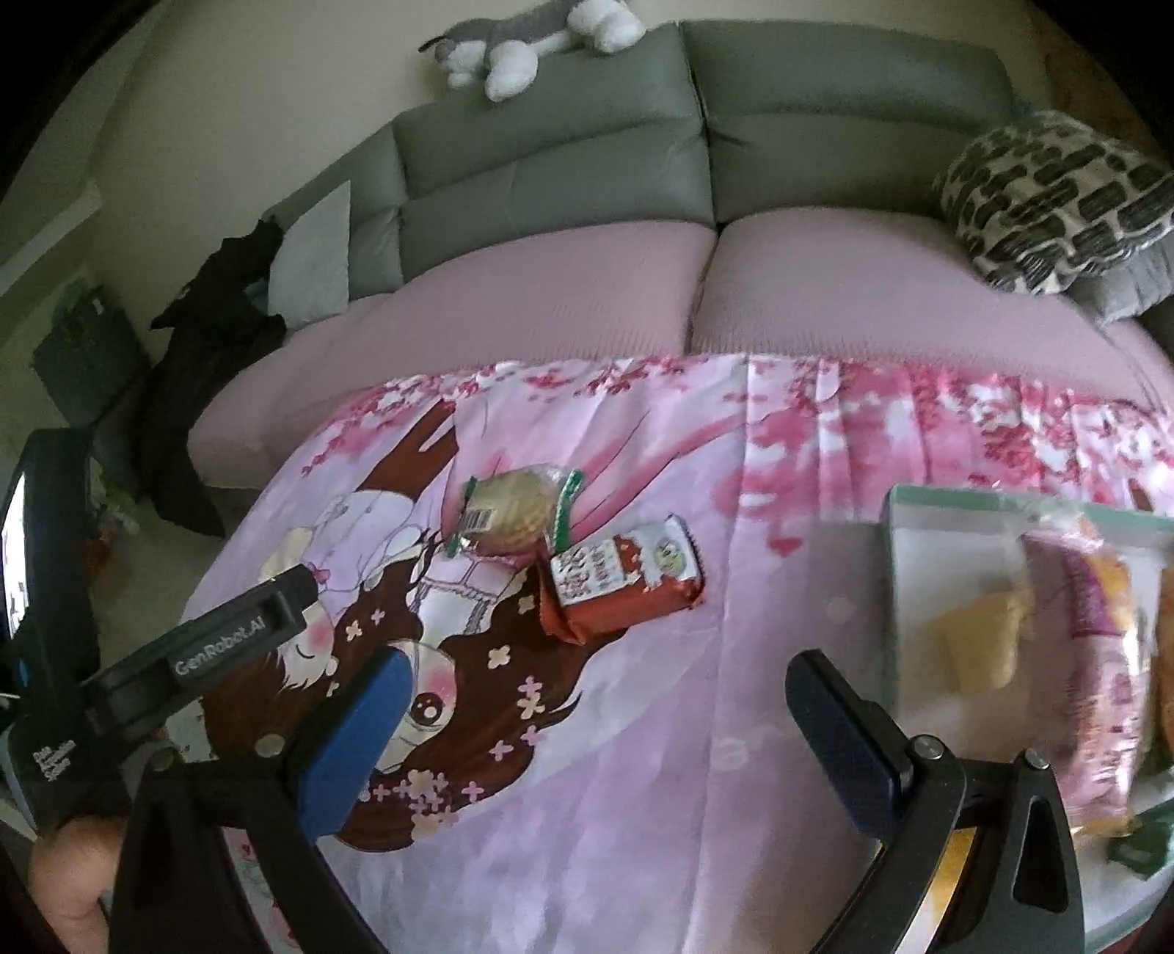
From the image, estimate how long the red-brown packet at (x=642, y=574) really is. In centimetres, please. 7.6 centimetres
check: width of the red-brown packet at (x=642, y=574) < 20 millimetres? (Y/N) N
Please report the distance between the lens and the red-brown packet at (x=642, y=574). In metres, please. 0.201 metres
